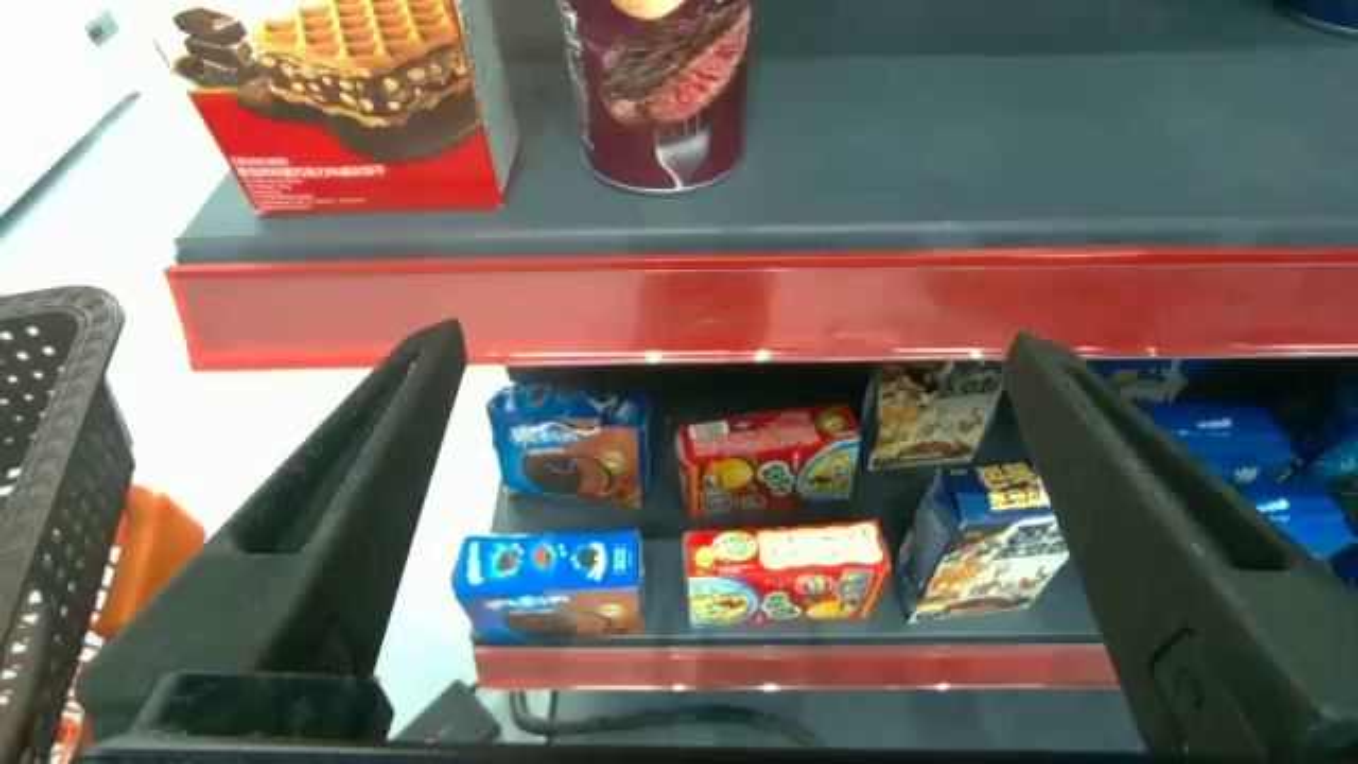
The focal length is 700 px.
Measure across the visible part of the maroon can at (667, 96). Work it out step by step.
Actual size ~ 5.8 cm
Opposite edges: (576, 96), (743, 96)
Size in the image = 743 - 576 = 167 px
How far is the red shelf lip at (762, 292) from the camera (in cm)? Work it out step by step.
Actual size ~ 3.6 cm
Opposite edges: (762, 254), (763, 358)
Size in the image = sqrt((763 - 762)**2 + (358 - 254)**2) = 104 px
Distance from the camera = focal length * actual size / size in the image = 700 * 3.6 / 104 = 24.2 cm
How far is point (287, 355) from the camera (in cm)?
24.7
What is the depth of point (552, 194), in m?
0.256
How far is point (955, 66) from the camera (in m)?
0.315
